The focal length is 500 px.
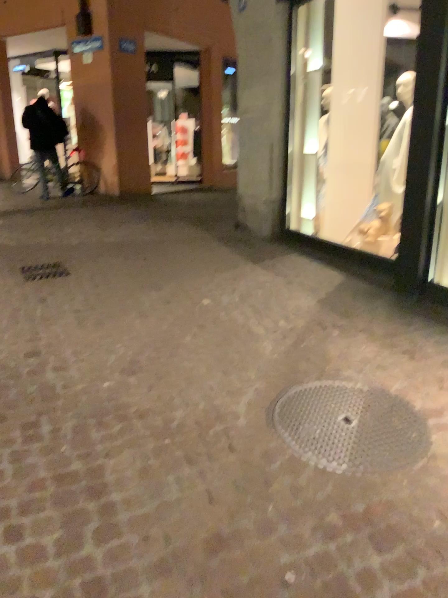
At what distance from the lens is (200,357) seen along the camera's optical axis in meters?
2.94

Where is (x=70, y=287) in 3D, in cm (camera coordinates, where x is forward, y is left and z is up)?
(409, 126, 4)

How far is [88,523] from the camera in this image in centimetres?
174

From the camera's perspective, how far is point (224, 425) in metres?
2.31

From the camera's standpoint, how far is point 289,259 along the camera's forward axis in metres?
4.95

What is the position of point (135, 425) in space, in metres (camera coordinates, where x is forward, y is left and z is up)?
(2.30, 0.41, -0.62)

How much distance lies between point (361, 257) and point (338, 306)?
2.35 ft

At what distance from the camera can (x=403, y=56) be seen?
3412 mm

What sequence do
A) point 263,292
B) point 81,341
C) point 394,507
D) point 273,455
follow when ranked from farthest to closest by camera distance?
point 263,292 > point 81,341 > point 273,455 > point 394,507

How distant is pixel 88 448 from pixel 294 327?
169 cm

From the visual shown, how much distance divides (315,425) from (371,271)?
215 cm

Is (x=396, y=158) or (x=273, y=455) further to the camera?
(x=396, y=158)

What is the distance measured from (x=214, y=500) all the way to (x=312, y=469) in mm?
435

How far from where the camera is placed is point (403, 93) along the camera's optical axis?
11.3ft

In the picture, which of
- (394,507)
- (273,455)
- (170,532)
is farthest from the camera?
(273,455)

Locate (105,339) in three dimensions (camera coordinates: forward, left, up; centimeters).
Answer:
(316, 75, -29)

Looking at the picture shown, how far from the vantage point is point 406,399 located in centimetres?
253

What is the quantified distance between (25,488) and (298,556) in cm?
104

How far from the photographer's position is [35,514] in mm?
1771

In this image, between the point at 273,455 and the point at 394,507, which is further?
the point at 273,455

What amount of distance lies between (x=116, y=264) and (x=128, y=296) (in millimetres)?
920

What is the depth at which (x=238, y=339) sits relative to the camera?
3189 mm

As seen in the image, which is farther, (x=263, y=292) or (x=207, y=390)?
(x=263, y=292)
